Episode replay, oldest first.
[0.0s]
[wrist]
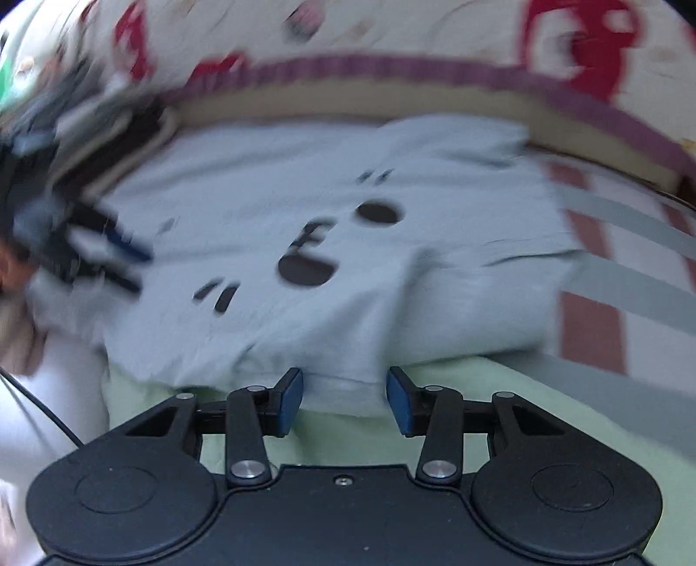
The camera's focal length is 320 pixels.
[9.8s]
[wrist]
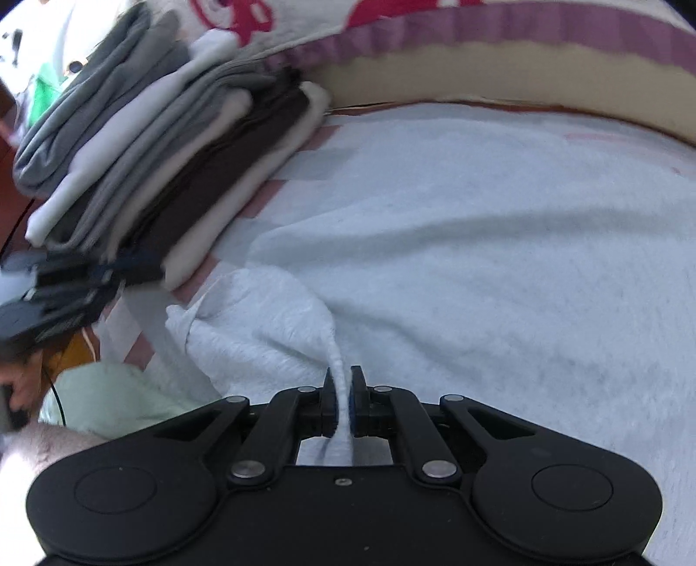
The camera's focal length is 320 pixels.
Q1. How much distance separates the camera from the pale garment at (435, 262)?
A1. approx. 20.9 cm

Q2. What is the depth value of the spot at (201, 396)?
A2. approx. 26.6 cm

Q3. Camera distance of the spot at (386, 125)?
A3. approx. 36.8 cm

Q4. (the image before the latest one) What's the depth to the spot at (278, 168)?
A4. approx. 45.6 cm

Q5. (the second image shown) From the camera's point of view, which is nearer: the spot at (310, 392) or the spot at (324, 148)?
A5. the spot at (310, 392)

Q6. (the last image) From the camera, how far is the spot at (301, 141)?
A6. approx. 42.7 cm

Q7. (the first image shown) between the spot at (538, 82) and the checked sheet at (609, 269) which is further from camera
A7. the spot at (538, 82)

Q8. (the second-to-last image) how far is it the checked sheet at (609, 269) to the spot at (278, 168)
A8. approx. 45.9 cm

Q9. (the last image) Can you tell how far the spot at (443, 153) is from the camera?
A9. approx. 28.7 cm

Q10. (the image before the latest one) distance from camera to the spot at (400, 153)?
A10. approx. 42.9 cm

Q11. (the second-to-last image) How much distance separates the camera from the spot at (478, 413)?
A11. approx. 8.4 cm

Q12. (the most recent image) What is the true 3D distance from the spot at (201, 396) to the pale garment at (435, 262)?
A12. approx. 22.5 cm

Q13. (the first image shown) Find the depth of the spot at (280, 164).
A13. approx. 46.6 cm

